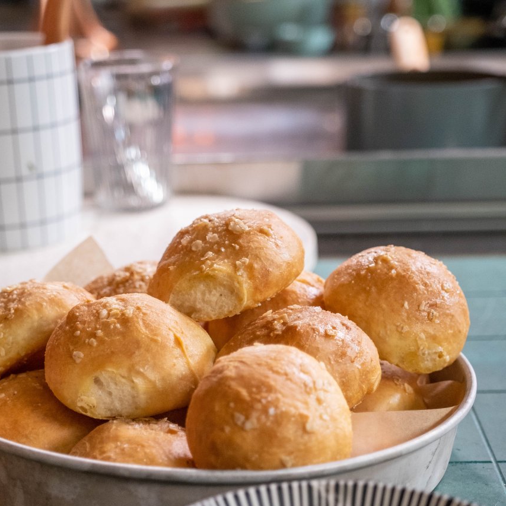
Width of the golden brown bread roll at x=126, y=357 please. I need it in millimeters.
Around 70mm
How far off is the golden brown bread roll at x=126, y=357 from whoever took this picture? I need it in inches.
Around 23.3in
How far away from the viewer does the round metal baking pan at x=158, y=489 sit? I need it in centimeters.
Around 55.8cm
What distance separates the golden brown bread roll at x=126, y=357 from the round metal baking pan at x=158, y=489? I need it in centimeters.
Around 6.4cm
